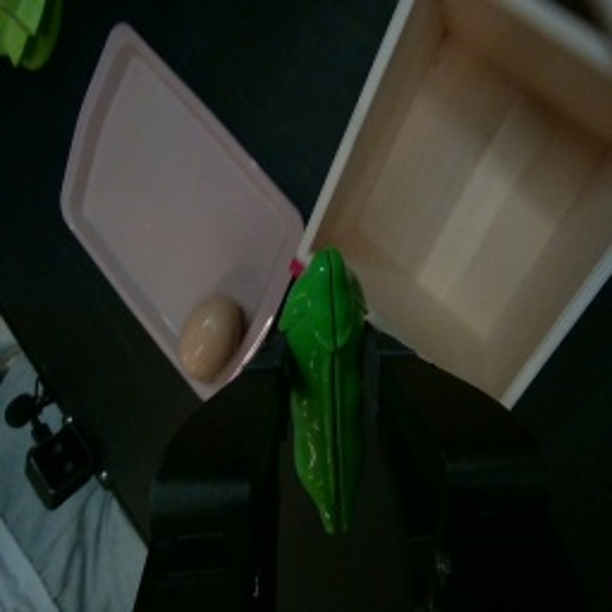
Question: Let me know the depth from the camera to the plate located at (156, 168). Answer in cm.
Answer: 32.8 cm from the camera.

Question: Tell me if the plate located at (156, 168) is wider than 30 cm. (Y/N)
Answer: N

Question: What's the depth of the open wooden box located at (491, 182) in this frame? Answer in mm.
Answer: 230 mm or so.

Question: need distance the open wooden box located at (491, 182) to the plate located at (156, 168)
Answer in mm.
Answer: Just about 267 mm.

